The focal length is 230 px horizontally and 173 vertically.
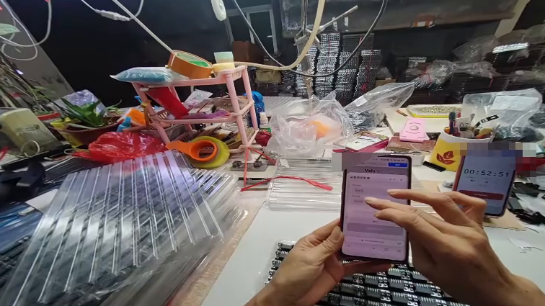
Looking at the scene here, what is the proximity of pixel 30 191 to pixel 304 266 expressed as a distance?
2.192ft

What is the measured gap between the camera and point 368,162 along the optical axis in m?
0.266

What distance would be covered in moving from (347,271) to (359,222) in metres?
0.079

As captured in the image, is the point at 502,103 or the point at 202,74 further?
the point at 502,103

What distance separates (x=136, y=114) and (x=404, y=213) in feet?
2.927

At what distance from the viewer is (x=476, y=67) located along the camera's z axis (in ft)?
7.374

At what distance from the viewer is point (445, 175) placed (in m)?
0.545

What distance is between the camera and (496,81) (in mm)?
2151

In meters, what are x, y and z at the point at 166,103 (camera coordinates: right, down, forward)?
(-0.291, -0.181, 0.635)

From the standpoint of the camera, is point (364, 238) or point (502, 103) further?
point (502, 103)

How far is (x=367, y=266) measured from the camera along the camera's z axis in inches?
9.80

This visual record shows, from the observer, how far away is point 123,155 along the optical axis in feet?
2.248

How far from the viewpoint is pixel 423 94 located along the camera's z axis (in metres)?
2.490

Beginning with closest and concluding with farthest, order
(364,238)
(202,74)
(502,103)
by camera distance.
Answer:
1. (364,238)
2. (202,74)
3. (502,103)

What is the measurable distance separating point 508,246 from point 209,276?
1.595ft

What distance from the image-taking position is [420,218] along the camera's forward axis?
180 mm

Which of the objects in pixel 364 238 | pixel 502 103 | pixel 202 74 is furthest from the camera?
pixel 502 103

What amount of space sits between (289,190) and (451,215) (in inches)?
14.03

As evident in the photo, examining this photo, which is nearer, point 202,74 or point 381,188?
point 381,188

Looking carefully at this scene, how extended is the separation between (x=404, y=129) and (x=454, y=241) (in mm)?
700

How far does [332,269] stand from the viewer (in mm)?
253

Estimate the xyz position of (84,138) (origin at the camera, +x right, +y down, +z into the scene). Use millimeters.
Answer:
(-654, -64, 806)

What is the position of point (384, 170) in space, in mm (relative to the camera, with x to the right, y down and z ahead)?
(131, 28, 261)
